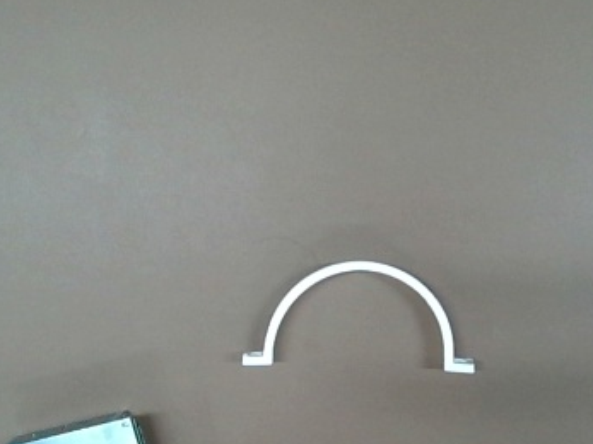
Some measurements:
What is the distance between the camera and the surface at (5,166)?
589 millimetres
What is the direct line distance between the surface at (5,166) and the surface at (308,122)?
264 millimetres
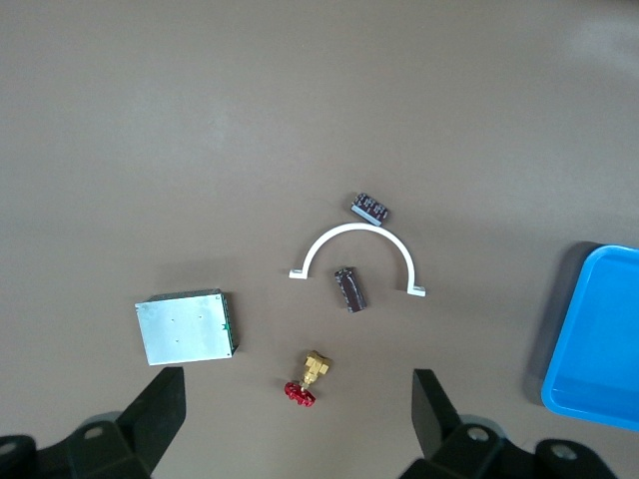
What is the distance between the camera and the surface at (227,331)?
564 millimetres
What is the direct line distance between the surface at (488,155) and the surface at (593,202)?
168 millimetres
